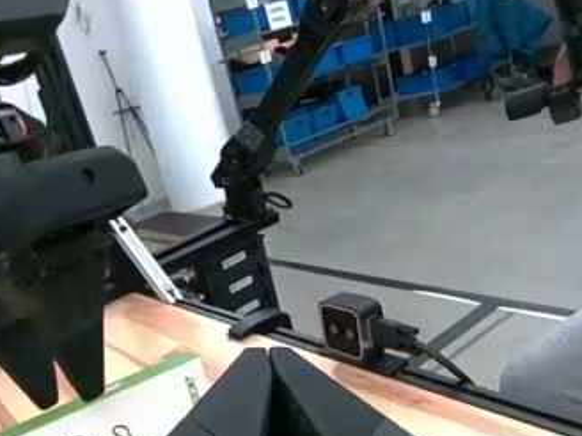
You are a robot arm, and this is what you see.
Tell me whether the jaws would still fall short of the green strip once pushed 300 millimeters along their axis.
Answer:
no
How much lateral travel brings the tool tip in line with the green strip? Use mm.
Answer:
left 111
